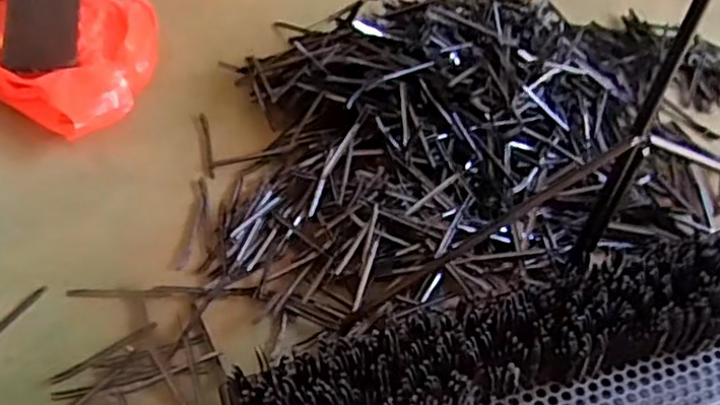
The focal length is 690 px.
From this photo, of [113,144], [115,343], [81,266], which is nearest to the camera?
[115,343]

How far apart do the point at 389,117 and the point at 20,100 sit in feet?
1.294

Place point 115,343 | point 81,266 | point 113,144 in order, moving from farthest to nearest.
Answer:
point 113,144
point 81,266
point 115,343

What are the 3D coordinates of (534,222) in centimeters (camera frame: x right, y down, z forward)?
(17.3, 2.2, 67.8)

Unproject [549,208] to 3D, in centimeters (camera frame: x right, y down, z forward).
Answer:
(19.1, 0.8, 69.1)

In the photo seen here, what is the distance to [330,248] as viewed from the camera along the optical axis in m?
0.656

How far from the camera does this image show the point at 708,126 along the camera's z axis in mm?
804

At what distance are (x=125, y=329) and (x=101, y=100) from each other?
26.3cm

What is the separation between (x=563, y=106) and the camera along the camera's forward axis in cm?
76.9

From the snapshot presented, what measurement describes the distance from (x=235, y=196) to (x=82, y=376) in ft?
0.761

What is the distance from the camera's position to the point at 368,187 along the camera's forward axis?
0.687 metres

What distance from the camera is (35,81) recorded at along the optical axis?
29.67 inches

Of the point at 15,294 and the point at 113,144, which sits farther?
the point at 113,144

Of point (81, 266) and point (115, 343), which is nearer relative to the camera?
point (115, 343)

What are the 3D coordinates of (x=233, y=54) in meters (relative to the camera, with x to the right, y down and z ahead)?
(-0.152, -0.174, 0.858)

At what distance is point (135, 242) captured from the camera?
0.676 m

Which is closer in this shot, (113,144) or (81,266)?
(81,266)

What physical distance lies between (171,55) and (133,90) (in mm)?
83

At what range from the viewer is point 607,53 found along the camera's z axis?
865 millimetres

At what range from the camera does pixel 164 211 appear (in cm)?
70.3

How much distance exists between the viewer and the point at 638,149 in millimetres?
477

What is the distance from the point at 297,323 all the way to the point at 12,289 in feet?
0.873

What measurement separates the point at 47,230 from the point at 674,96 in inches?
28.03
